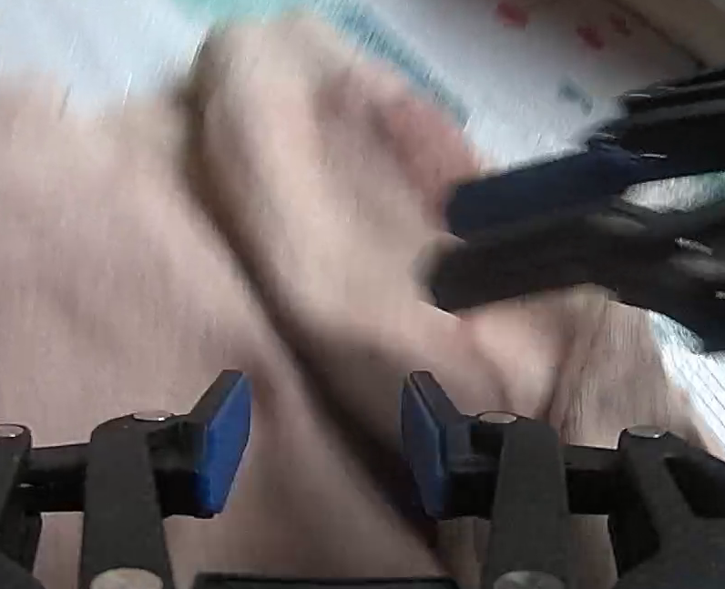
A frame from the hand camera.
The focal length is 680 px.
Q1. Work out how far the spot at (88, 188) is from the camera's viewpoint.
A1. 7.5 inches

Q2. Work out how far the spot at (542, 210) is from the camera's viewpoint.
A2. 6.7 inches

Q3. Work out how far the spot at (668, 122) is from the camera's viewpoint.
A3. 6.3 inches

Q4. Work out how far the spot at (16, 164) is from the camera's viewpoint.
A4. 7.2 inches

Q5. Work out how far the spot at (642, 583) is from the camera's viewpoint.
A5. 2.4 inches

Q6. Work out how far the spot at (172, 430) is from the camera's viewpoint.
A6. 4.0 inches

